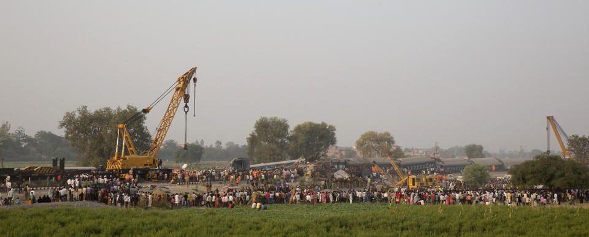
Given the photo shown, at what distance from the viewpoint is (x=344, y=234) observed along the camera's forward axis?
66.3ft

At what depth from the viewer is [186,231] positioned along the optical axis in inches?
763

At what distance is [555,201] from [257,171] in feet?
101

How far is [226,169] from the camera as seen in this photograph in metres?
66.2

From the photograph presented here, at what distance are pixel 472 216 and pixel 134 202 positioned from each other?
2200cm

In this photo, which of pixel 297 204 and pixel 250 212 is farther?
pixel 297 204

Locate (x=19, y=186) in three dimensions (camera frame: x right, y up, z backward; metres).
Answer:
(-22.42, -5.55, -33.81)

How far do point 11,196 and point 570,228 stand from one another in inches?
1294

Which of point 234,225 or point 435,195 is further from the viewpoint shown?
point 435,195

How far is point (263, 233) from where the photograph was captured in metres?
19.5

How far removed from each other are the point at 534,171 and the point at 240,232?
32.0 meters

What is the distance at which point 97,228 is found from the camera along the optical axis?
62.6 ft

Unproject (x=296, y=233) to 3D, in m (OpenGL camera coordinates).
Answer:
(0.10, -5.43, -19.62)

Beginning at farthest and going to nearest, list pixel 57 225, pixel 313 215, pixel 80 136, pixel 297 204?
1. pixel 80 136
2. pixel 297 204
3. pixel 313 215
4. pixel 57 225

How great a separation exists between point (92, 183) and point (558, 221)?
35.1 metres

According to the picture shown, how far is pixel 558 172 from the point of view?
3753cm

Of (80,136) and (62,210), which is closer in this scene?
(62,210)

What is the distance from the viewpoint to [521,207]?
26.9 meters

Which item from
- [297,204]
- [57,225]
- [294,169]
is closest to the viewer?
[57,225]

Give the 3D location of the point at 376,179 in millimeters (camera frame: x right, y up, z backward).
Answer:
(11780, -8735, -59688)

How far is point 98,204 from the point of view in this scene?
27969 mm

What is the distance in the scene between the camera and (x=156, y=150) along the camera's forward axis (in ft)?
192

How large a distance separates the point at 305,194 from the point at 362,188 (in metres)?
13.5
